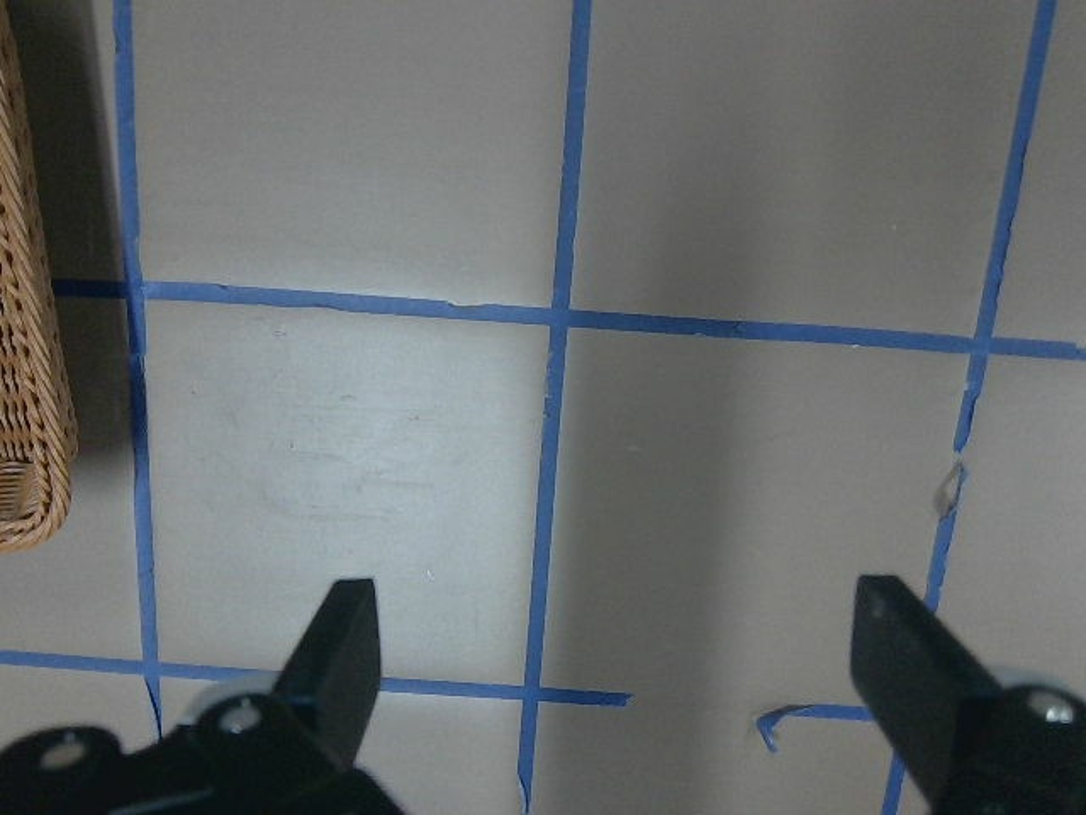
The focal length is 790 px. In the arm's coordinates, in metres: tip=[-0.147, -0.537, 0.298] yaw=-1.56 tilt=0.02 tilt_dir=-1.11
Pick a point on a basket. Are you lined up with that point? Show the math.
Basket: pixel (36, 398)
Where the gripper would land: (580, 368)
Error right in the image ≈ -0.279 m
Error up in the image ≈ -0.001 m
Image right, in the arm's axes = (cos(yaw), sin(yaw)) = (cos(-1.56), sin(-1.56)) = (0.011, -1.000)
Image up, in the arm's axes = (-sin(yaw), cos(yaw)) = (1.000, 0.011)
Move = error right · image right + error up · image up = -0.279 · (0.011, -1.000) + (-0.001) · (1.000, 0.011) = (-0.004, 0.279) m
Goal = tip + move = (-0.147, -0.537) + (-0.004, 0.279) = (-0.151, -0.258) m
Length of the move = √((-0.004)² + 0.279²) = 0.279 m
Lined up (within 0.02 m)? 0.279 ≥ 0.02, so no
